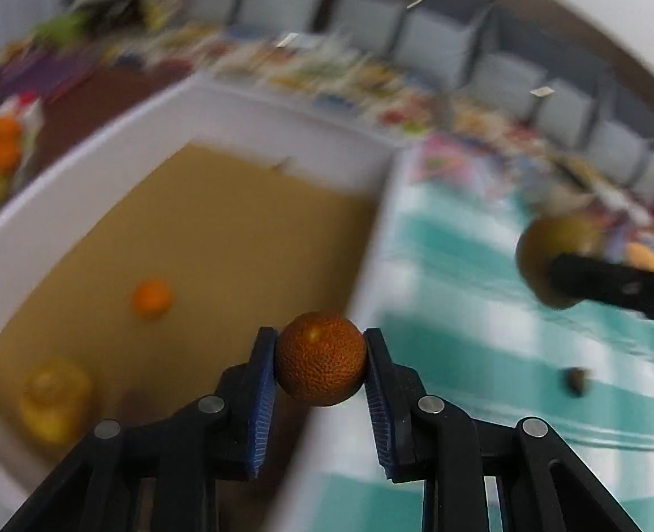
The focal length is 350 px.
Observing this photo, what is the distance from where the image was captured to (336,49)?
1.019 metres

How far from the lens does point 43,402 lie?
0.167 m

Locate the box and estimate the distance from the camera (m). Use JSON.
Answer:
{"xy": [266, 118], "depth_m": 0.419}

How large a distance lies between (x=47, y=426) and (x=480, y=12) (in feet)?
4.974

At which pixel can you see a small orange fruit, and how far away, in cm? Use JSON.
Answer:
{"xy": [151, 297], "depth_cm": 27.8}

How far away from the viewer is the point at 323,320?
0.358 ft

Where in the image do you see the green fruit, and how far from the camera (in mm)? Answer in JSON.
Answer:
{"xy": [547, 258], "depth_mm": 133}

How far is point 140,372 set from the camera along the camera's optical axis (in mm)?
252

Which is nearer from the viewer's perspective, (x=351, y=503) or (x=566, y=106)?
(x=351, y=503)

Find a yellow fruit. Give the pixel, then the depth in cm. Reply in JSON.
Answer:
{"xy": [53, 397], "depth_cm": 17.3}

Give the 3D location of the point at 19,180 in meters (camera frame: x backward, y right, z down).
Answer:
(-0.391, -0.501, -0.132)

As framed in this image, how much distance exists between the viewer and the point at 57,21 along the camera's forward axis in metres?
0.831

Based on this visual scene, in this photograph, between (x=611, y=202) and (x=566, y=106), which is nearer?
(x=611, y=202)

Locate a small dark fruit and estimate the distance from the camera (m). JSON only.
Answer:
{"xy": [577, 379], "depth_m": 0.329}

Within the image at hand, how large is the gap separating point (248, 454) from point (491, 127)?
1.201 meters

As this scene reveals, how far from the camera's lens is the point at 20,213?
0.212m

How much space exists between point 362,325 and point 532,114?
4.274 ft

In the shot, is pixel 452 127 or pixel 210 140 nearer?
pixel 210 140

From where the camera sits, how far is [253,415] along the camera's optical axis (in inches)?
2.95

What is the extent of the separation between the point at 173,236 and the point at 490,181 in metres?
0.482

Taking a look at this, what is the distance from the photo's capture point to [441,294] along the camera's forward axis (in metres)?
0.388

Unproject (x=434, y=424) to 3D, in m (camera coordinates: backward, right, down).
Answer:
(-0.070, 0.024, 0.036)
